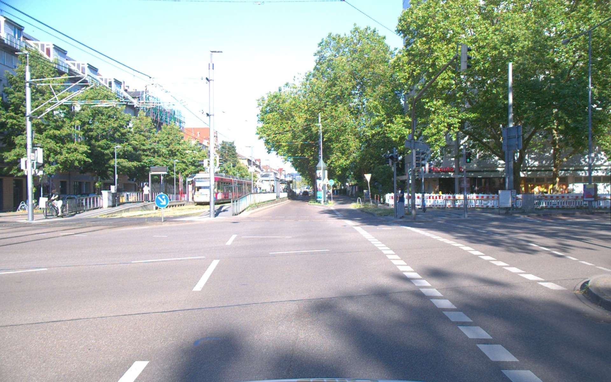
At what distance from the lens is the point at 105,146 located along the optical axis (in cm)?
6004

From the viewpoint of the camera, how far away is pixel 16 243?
47.5ft

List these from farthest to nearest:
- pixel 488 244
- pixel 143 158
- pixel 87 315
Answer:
pixel 143 158, pixel 488 244, pixel 87 315

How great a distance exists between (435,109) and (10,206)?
41611 mm

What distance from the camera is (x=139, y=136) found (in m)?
75.3

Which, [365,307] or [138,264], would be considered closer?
[365,307]

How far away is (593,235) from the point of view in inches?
585

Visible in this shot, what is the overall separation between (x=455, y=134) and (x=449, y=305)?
43.4m

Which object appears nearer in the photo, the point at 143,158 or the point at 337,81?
the point at 337,81

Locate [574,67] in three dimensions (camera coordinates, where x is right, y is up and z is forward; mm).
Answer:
(20533, 8921, 39918)

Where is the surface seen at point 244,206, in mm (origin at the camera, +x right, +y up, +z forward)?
(-4337, -1152, 33563)

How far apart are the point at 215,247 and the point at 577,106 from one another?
3002 centimetres

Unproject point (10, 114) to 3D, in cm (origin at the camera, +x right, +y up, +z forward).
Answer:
(-2546, 598, 4366)

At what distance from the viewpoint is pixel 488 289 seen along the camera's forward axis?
763 centimetres

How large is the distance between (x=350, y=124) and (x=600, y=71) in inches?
1176

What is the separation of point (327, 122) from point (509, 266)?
5587cm

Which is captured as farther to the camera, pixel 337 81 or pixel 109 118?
pixel 337 81

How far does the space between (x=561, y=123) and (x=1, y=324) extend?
115 ft

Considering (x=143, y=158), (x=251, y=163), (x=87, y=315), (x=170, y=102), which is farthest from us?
(x=143, y=158)

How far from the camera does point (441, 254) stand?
11.1 meters

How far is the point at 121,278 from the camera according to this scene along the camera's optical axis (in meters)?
8.32

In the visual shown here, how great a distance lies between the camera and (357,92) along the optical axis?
65903 mm

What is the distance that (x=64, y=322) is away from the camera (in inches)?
219
